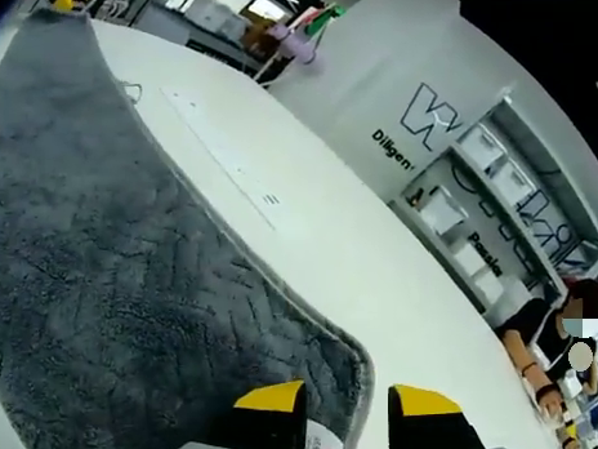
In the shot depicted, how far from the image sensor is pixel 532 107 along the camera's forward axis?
1.665 metres

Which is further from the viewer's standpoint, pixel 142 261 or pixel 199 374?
pixel 142 261

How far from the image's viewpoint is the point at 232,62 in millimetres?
2159

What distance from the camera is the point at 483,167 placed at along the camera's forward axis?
1.518 metres

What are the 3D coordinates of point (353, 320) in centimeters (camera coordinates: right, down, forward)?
(4.7, 8.3, 22.3)

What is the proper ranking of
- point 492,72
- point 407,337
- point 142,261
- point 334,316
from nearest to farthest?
1. point 142,261
2. point 334,316
3. point 407,337
4. point 492,72

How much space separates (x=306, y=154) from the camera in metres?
0.561

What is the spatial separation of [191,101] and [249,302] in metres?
0.345

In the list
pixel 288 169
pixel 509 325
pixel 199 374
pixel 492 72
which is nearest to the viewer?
pixel 199 374

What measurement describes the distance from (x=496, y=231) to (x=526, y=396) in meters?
1.971

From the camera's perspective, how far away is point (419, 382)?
21.0 cm

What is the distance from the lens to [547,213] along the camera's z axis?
173.3 cm

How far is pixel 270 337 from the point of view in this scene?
0.443ft

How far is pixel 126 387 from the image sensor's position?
0.234ft

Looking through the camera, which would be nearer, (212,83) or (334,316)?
(334,316)

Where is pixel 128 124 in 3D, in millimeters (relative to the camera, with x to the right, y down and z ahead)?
(-150, -90, 191)

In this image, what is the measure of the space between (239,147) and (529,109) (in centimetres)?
272.8

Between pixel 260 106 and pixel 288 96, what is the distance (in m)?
2.116

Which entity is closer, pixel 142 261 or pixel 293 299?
pixel 142 261

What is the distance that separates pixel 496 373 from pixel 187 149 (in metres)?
0.663

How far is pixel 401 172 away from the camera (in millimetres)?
2316

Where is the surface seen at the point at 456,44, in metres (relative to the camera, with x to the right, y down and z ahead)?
(1.375, -1.802, 1.860)

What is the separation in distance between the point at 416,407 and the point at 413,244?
24.83 inches
